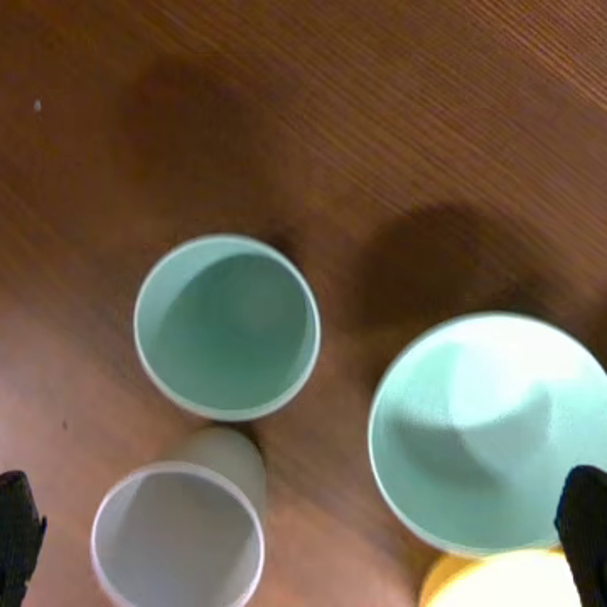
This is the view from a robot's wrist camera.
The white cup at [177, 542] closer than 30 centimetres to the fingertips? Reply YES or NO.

YES

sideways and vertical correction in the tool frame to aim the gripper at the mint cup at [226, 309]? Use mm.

left 45 millimetres, down 67 millimetres

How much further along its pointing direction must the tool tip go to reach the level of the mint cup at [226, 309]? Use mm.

208 millimetres

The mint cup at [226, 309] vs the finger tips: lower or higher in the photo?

higher

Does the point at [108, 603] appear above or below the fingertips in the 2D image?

below

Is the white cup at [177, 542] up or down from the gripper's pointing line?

down

